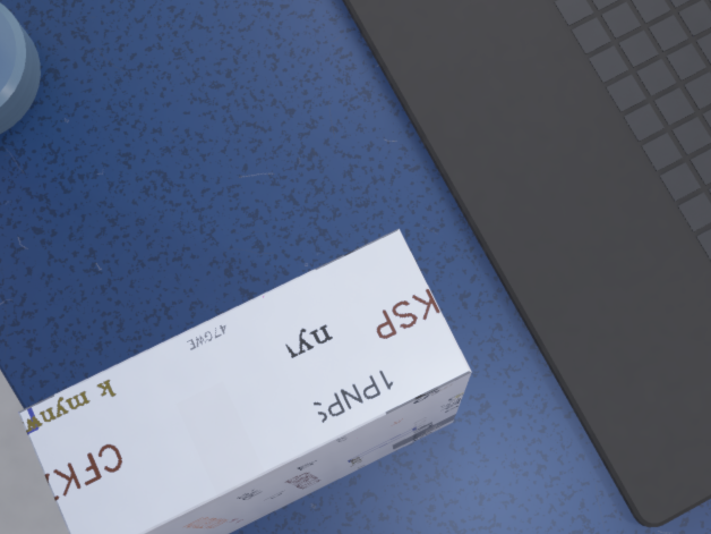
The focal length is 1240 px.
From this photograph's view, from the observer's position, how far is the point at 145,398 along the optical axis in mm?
454

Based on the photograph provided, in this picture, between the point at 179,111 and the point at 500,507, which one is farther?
the point at 179,111

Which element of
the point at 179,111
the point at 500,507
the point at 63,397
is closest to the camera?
the point at 63,397

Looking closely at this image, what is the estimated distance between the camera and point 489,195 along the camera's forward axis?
0.664 metres

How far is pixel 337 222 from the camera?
0.677 m

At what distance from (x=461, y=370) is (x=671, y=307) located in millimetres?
235

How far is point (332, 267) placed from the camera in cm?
46.1

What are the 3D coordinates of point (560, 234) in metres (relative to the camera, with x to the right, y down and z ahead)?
(0.110, -0.018, 0.658)

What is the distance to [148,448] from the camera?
45.0cm

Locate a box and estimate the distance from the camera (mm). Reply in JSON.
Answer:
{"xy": [253, 406], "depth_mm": 452}

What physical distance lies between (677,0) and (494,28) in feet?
0.337

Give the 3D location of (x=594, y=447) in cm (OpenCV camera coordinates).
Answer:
(12.4, 9.4, 64.2)

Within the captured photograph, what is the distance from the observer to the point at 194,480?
0.447m

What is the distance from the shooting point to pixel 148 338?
668 millimetres

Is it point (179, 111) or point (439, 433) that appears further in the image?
point (179, 111)

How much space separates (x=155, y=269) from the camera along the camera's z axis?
2.219 ft

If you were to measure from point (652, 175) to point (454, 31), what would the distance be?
0.135 metres

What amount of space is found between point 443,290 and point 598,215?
9.2cm
